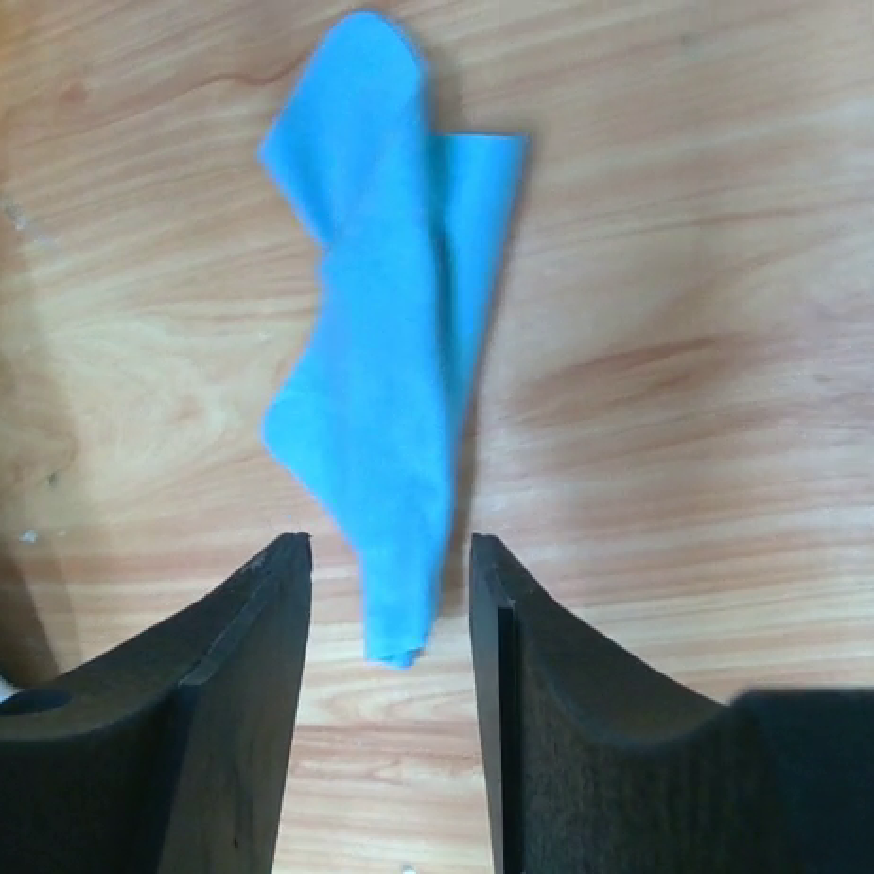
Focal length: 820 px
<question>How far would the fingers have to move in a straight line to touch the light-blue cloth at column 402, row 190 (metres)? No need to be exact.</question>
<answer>0.08</answer>
